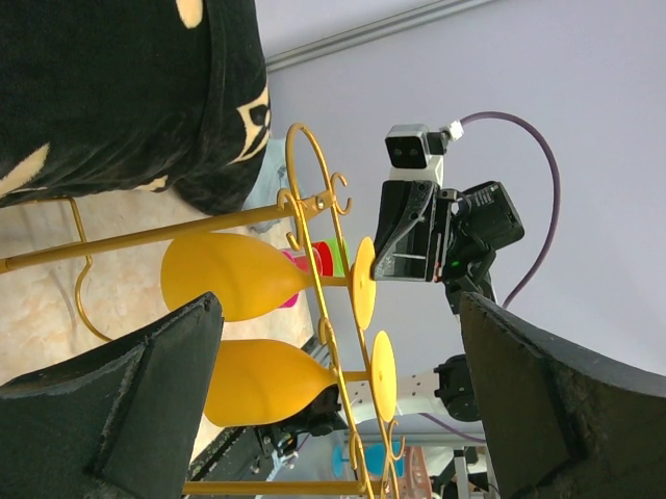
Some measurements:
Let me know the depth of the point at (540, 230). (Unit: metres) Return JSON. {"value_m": 0.926}
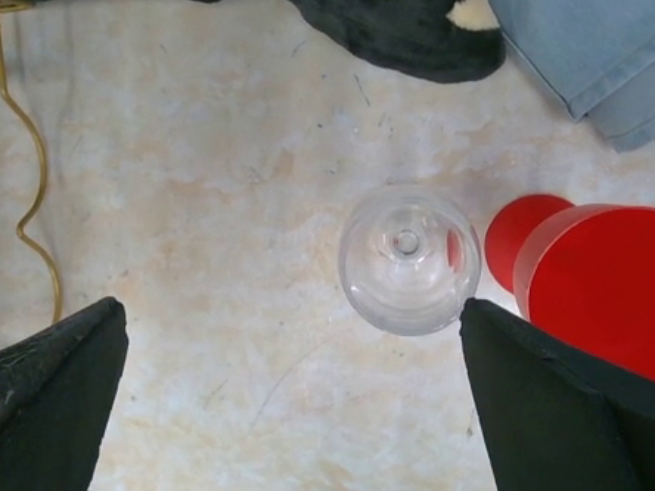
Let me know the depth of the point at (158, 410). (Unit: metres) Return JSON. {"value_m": 0.461}
